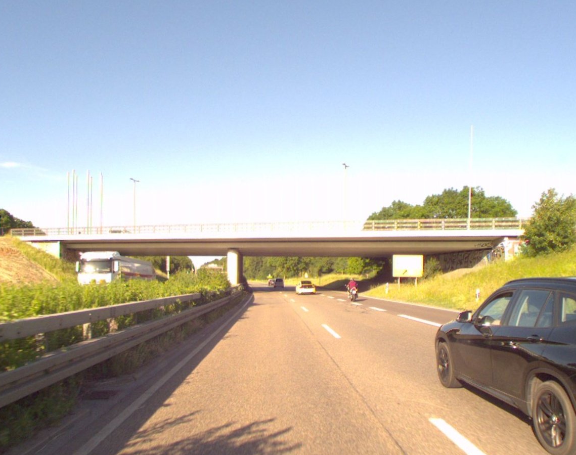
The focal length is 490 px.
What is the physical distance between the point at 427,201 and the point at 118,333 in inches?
3005

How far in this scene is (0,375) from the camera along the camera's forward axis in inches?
164

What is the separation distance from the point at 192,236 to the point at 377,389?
51.3 m

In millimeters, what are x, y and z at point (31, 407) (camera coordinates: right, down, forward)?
(-2637, 1808, 4772)

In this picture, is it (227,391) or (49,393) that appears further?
(227,391)

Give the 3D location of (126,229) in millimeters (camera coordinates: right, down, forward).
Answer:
(-19933, 339, 59897)

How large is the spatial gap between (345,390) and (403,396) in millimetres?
815

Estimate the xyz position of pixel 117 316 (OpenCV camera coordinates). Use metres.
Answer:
(-3.17, 1.62, 8.85)

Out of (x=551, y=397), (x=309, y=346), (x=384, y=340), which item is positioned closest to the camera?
(x=551, y=397)

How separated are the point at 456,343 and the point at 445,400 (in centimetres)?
86

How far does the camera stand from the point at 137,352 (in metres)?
8.03

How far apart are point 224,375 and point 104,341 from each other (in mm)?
1981

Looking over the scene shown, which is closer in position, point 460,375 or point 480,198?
point 460,375

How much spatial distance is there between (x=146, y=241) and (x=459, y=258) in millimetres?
37400

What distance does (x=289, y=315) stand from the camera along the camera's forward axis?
68.4 ft

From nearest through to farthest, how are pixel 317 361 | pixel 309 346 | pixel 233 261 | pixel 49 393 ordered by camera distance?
pixel 49 393 < pixel 317 361 < pixel 309 346 < pixel 233 261

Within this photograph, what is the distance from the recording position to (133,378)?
7.52m

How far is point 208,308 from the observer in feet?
58.9

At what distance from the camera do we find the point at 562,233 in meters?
39.8

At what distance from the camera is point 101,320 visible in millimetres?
7986

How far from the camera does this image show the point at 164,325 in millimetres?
10748

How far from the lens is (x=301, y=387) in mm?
6744

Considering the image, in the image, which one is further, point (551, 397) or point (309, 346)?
point (309, 346)
